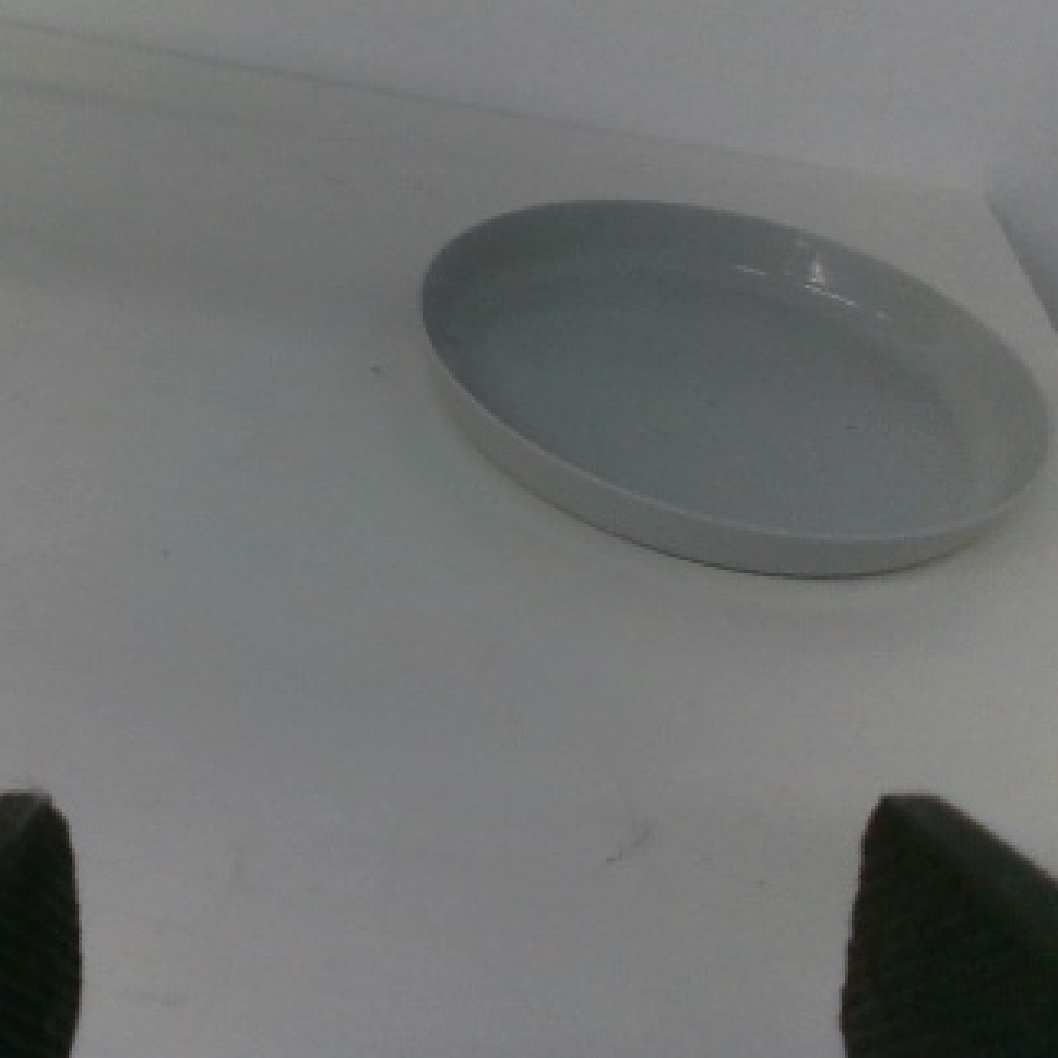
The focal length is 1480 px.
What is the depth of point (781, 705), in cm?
33.7
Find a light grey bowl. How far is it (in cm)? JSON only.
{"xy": [712, 378], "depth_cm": 45.3}
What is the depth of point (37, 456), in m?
0.38
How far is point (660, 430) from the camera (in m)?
0.42
